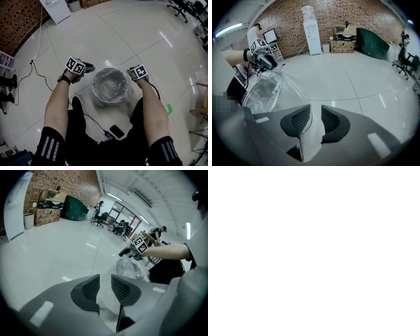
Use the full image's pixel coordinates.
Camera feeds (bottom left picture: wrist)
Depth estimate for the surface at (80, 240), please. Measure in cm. 69.5 cm
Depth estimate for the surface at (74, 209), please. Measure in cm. 103.0 cm
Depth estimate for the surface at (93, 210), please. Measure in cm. 239.3 cm
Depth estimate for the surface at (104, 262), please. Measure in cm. 59.3 cm
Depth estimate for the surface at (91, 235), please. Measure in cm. 104.1 cm
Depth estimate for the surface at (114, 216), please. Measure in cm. 417.7 cm
